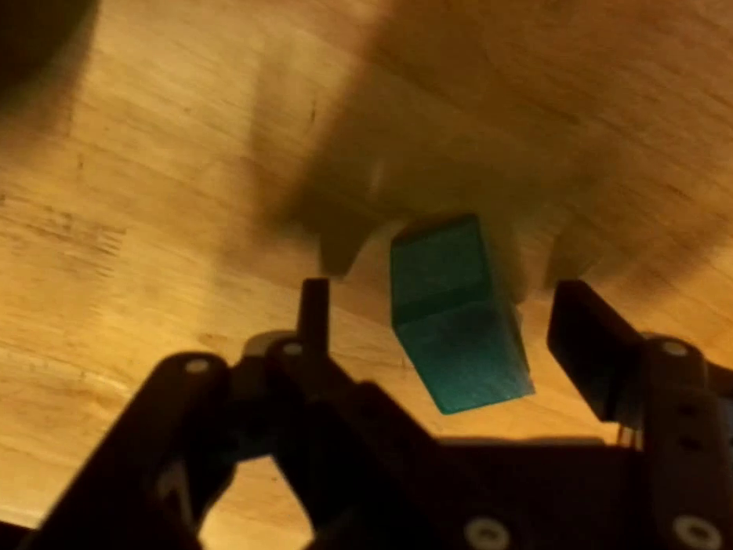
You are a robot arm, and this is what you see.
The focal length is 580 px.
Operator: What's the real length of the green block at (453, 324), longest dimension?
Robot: 5.0 centimetres
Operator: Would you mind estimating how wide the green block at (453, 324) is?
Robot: 2.6 centimetres
